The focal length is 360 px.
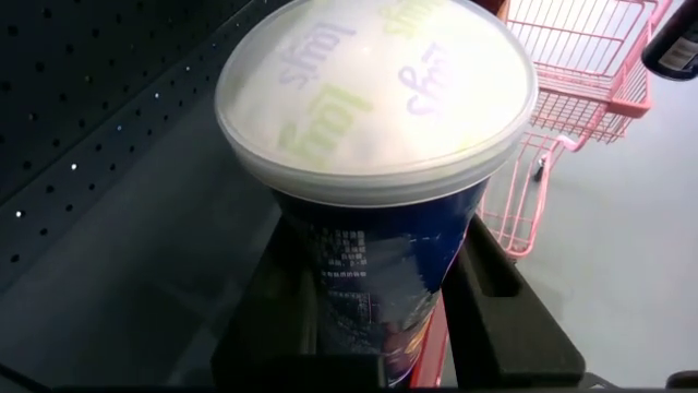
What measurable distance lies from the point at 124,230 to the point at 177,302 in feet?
0.291

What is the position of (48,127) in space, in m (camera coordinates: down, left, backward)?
(-0.059, 0.228, -0.267)

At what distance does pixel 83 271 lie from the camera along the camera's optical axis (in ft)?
0.903

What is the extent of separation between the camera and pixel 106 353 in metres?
0.240

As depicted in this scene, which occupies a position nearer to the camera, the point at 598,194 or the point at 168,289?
the point at 168,289

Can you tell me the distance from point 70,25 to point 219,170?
154 mm

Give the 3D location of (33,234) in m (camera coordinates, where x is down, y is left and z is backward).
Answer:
(0.022, 0.245, -0.273)

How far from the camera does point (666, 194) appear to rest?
139.2 centimetres

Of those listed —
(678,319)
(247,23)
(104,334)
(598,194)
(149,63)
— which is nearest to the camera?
(104,334)

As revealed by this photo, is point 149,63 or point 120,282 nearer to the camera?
point 120,282

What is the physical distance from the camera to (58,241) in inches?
11.42

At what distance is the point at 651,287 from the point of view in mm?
1159

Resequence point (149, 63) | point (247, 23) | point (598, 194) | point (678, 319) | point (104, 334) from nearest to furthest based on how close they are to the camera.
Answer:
point (104, 334) → point (149, 63) → point (247, 23) → point (678, 319) → point (598, 194)

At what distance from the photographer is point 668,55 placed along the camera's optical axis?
0.413 meters

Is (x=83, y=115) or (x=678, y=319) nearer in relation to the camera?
(x=83, y=115)

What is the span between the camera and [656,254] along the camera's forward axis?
1244 mm

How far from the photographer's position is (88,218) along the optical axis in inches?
12.03

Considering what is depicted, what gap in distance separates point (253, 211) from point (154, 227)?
0.084 metres

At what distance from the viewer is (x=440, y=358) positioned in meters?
0.250

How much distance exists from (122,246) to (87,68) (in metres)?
0.145

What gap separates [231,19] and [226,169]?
0.710 feet

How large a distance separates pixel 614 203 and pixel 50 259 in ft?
5.406

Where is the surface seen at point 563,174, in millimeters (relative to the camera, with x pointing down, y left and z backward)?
(-124, -853, -1417)
